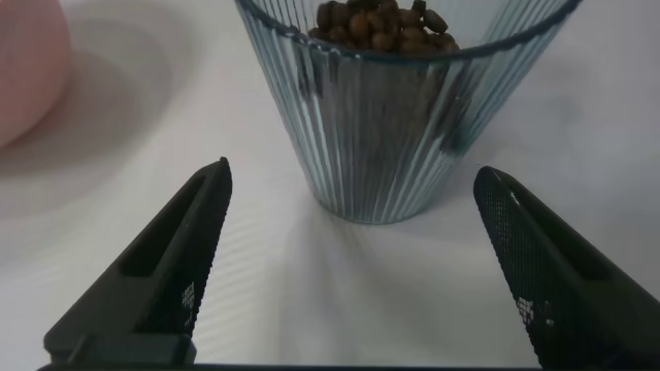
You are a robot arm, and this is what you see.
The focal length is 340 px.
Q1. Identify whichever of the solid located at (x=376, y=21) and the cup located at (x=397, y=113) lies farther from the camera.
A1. The solid

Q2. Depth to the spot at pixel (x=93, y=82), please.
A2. 21.3 cm

